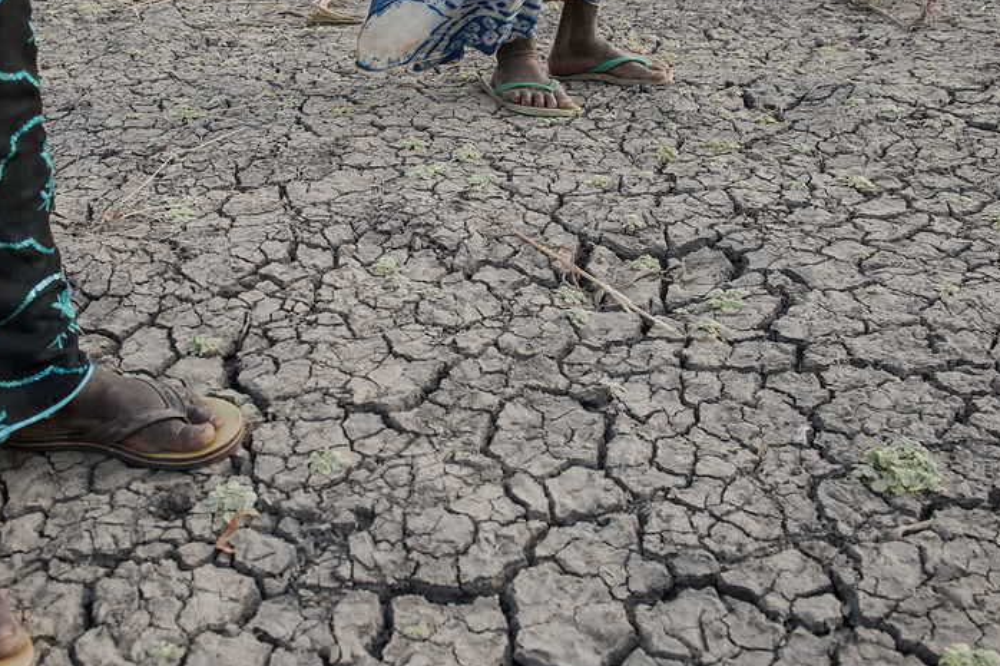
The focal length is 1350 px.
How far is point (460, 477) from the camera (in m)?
1.273
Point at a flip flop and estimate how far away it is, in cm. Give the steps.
Position in the image: (139, 421)
Edges: (5, 443), (242, 427)
Size in the image = √((242 - 5)² + (443 - 427)²) = 238 px
Real size ≈ 22.5 cm
Depth = focal length × real size / size in the image = 1350 × 22.5 / 238 = 127.6 cm
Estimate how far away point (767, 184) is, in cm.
172.7
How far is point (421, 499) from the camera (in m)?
1.250
